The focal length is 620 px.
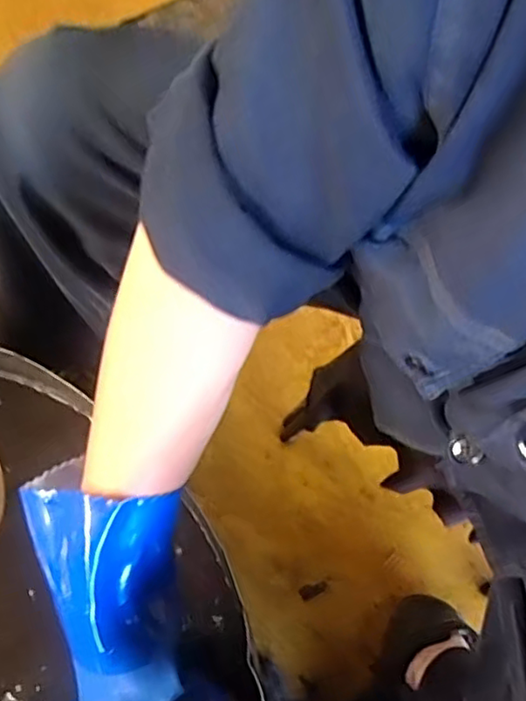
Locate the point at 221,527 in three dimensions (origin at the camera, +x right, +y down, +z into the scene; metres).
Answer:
(-0.055, 0.236, 0.789)

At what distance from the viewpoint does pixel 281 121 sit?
9.72 inches

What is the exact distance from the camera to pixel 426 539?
2.646ft

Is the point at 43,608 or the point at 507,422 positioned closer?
the point at 507,422

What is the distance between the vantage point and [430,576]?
78.6 cm

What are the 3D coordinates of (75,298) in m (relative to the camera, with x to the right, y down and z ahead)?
(-0.157, -0.039, 0.524)

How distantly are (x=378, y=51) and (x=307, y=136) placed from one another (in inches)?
1.40

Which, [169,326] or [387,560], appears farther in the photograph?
[387,560]

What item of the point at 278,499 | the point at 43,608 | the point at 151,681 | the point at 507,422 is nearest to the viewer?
the point at 507,422

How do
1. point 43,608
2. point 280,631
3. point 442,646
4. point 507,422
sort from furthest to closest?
point 280,631 → point 442,646 → point 43,608 → point 507,422

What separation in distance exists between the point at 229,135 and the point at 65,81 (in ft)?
0.598

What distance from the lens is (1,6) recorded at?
1.080 metres

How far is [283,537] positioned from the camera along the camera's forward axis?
0.791m

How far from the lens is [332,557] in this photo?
2.577ft

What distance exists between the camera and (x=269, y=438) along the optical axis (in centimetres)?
83.1

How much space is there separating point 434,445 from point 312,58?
271 millimetres

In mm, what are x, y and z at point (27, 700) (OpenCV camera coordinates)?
(-172, 256, 400)

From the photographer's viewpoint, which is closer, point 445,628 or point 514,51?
point 514,51

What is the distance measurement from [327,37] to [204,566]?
0.355m

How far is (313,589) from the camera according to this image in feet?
2.470

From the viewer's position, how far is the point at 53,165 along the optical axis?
1.325 ft

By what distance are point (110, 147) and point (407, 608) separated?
22.88 inches

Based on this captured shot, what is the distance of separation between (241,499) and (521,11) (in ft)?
2.226
